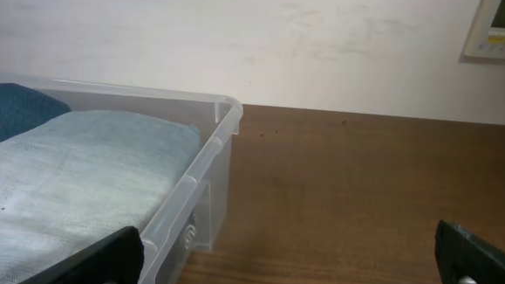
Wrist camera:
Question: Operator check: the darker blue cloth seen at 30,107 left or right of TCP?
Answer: left

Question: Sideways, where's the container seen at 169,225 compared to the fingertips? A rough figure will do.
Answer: left: 6 cm

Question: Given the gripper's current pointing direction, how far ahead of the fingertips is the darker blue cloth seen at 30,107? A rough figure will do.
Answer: around 19 cm

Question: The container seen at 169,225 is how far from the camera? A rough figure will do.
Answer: around 16 cm

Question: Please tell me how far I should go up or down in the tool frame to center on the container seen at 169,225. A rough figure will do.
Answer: down: 4 cm

